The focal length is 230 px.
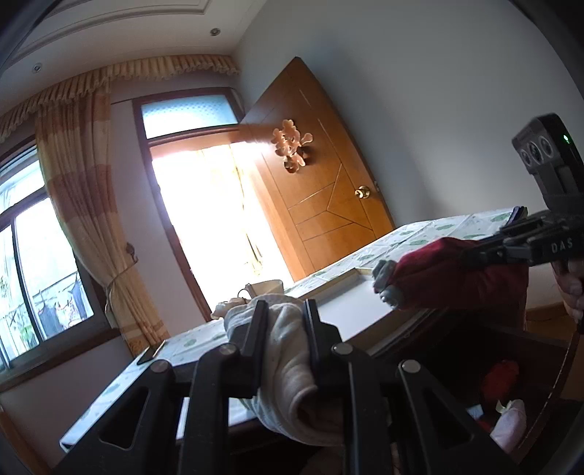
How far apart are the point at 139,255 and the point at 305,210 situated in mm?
956

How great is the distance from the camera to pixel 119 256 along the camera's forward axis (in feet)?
2.850

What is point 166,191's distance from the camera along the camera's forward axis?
1274 millimetres

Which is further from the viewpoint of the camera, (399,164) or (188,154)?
(188,154)

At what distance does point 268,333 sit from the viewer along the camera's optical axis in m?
0.082

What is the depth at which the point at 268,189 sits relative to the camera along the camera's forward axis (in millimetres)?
1482

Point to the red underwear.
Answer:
[449,277]

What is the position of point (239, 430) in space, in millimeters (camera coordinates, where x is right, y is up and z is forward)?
(-44, -174, 161)

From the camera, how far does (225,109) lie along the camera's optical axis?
138.5 centimetres

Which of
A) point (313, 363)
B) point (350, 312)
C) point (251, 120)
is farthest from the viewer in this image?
point (251, 120)

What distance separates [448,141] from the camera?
58.9 centimetres

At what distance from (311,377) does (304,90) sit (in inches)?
47.18

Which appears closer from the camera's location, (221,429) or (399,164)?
(221,429)

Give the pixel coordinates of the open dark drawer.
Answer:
(540,369)

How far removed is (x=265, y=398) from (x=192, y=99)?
70.27 inches

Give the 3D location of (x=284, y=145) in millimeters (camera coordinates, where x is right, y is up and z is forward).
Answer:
(-5, 585, 1173)

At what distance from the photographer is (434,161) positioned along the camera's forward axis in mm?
669

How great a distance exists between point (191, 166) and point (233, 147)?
367 mm

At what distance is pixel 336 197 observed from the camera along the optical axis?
1065 mm
